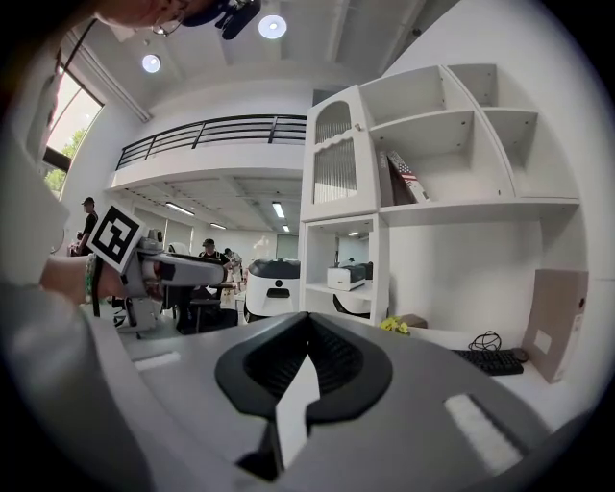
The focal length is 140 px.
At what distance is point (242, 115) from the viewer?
2.087 meters

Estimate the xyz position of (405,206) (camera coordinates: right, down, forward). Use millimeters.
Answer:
(269, -103, 353)

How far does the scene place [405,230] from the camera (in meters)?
1.218

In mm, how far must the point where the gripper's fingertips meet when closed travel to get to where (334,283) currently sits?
388

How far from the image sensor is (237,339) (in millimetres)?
61

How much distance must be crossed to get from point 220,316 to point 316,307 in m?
1.205

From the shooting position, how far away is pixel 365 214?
43.0cm

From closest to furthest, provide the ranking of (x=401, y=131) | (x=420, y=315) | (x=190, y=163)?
1. (x=401, y=131)
2. (x=420, y=315)
3. (x=190, y=163)

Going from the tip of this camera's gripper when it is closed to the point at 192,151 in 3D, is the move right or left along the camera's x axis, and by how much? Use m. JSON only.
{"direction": "left", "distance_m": 2.076}

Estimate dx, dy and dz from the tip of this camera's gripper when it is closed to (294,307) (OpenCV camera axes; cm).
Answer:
(-10.3, 43.0, 93.6)

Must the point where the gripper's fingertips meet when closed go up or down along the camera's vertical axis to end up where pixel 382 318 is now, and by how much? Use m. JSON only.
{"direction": "down", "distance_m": 0.213}

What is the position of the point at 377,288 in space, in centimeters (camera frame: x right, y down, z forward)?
(19.4, 13.0, 38.1)

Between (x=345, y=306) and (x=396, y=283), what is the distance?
0.591 metres

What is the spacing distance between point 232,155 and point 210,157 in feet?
1.364

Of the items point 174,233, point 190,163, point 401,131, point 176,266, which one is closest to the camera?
point 176,266

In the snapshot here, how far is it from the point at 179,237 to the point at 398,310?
680.7cm

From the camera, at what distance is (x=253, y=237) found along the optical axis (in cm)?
528.3

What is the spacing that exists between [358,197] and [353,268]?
231 millimetres

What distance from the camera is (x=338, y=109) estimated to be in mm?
512

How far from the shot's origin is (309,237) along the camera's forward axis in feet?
1.902

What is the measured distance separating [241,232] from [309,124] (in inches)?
208.80

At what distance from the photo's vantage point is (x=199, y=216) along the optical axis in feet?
14.734

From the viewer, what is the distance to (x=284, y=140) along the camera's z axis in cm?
226.5

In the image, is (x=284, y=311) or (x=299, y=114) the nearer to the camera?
(x=284, y=311)

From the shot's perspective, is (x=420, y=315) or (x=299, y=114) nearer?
(x=420, y=315)

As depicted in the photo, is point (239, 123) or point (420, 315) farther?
point (239, 123)

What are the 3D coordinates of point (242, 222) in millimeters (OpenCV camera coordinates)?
(-2388, -750, 4922)
